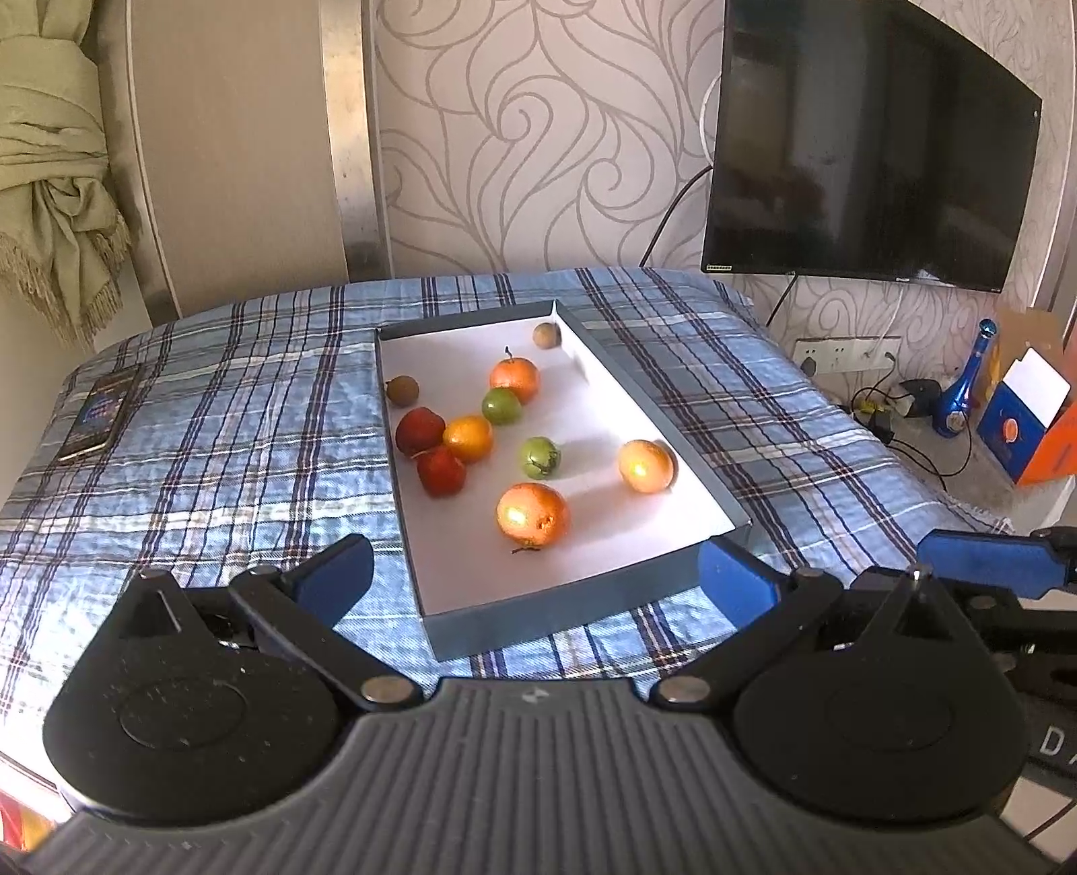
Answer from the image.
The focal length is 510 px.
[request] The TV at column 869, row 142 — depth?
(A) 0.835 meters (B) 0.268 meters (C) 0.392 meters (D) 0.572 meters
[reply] D
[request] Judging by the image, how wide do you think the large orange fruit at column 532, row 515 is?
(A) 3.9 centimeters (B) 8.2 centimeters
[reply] A
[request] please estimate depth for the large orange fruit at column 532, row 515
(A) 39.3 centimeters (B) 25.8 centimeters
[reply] B
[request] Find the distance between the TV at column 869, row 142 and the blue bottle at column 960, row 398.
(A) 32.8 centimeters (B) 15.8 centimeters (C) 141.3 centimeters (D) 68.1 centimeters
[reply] D
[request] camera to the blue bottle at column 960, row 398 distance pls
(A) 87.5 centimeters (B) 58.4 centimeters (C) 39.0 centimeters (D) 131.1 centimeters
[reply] A
